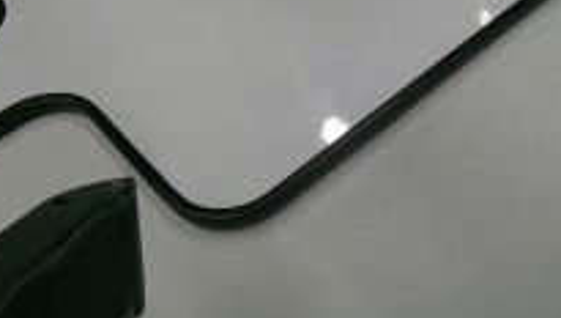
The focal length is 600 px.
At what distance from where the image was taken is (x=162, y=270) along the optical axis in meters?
0.152

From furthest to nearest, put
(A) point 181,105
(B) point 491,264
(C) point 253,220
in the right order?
(A) point 181,105, (C) point 253,220, (B) point 491,264

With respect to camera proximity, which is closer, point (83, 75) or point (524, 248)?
point (524, 248)

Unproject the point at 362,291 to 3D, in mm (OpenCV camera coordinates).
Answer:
(19, 31, 138)

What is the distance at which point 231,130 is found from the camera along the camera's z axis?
171mm

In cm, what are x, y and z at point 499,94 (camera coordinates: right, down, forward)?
(6.3, -1.8, 16.3)

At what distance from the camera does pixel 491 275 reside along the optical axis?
0.133 meters

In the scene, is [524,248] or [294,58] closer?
[524,248]

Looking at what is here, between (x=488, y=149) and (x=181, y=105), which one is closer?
(x=488, y=149)

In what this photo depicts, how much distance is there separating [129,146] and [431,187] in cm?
8.4

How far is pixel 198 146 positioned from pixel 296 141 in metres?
0.028

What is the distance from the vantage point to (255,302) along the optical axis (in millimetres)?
142

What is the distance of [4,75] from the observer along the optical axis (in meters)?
0.204

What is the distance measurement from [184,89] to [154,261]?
0.056 m

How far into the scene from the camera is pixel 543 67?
6.56 inches

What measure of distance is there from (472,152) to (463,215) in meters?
0.020

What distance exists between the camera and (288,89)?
0.579 feet

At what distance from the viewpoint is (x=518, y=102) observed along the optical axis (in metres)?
0.160

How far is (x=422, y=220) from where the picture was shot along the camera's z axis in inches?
5.72

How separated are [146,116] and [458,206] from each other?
0.307 feet

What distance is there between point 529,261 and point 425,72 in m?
0.064

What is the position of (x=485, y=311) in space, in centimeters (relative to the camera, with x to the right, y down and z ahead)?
(4.6, 3.4, 12.9)

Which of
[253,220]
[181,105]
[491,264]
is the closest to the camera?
[491,264]
